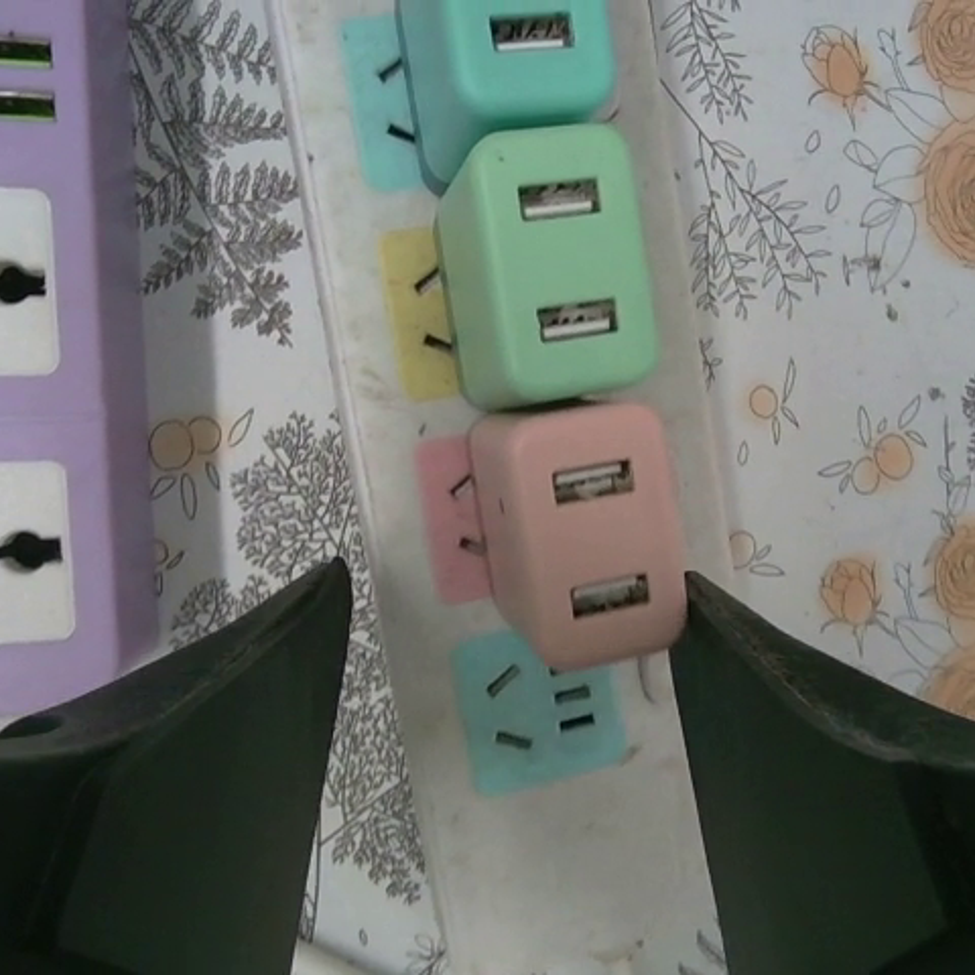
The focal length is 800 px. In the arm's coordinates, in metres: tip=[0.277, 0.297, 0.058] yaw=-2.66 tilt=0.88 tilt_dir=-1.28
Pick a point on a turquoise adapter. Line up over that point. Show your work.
Turquoise adapter: at (496, 66)
Spot straight below the gripper: (506, 587)
Offset right in the image ~ -0.008 m
Offset up in the image ~ 0.081 m
Image right, in the arm's axes = (cos(yaw), sin(yaw)) = (cos(-2.66), sin(-2.66)) = (-0.886, -0.463)
Image up, in the arm's axes = (-sin(yaw), cos(yaw)) = (0.463, -0.886)
Move = offset right * image right + offset up * image up = -0.008 * (-0.886, -0.463) + 0.081 * (0.463, -0.886) = (0.045, -0.068) m
New position = tip + move = (0.277, 0.297) + (0.045, -0.068) = (0.322, 0.229) m
Length of the move = sqrt(0.045**2 + (-0.068)**2) = 0.082 m
Lined up already (within 0.02 m)? 0.082 >= 0.02, so no
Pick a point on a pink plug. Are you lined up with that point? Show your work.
Pink plug: at (577, 502)
Spot straight below the gripper: (506, 587)
Offset right in the image ~ 0.004 m
Offset up in the image ~ 0.017 m
Image right, in the arm's axes = (cos(yaw), sin(yaw)) = (cos(-2.66), sin(-2.66)) = (-0.886, -0.463)
Image up, in the arm's axes = (-sin(yaw), cos(yaw)) = (0.463, -0.886)
Move = offset right * image right + offset up * image up = 0.004 * (-0.886, -0.463) + 0.017 * (0.463, -0.886) = (0.004, -0.017) m
New position = tip + move = (0.277, 0.297) + (0.004, -0.017) = (0.281, 0.280) m
Length of the move = sqrt(0.004**2 + (-0.017)**2) = 0.017 m
Lined up (within 0.02 m)? 0.017 < 0.02, so yes
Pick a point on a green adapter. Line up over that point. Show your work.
Green adapter: at (541, 248)
Spot straight below the gripper: (506, 587)
Offset right in the image ~ -0.002 m
Offset up in the image ~ 0.055 m
Image right, in the arm's axes = (cos(yaw), sin(yaw)) = (cos(-2.66), sin(-2.66)) = (-0.886, -0.463)
Image up, in the arm's axes = (-sin(yaw), cos(yaw)) = (0.463, -0.886)
Move = offset right * image right + offset up * image up = -0.002 * (-0.886, -0.463) + 0.055 * (0.463, -0.886) = (0.027, -0.048) m
New position = tip + move = (0.277, 0.297) + (0.027, -0.048) = (0.304, 0.249) m
Length of the move = sqrt(0.027**2 + (-0.048)**2) = 0.055 m
Lined up already (within 0.02 m)? 0.055 >= 0.02, so no
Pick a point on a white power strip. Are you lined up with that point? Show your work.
White power strip: at (577, 872)
Spot straight below the gripper: (506, 587)
Offset right in the image ~ 0.021 m
Offset up in the image ~ -0.066 m
Image right, in the arm's axes = (cos(yaw), sin(yaw)) = (cos(-2.66), sin(-2.66)) = (-0.886, -0.463)
Image up, in the arm's axes = (-sin(yaw), cos(yaw)) = (0.463, -0.886)
Move = offset right * image right + offset up * image up = 0.021 * (-0.886, -0.463) + (-0.066) * (0.463, -0.886) = (-0.049, 0.049) m
New position = tip + move = (0.277, 0.297) + (-0.049, 0.049) = (0.228, 0.346) m
Length of the move = sqrt((-0.049)**2 + 0.049**2) = 0.069 m
Lined up (within 0.02 m)? 0.069 >= 0.02, so no
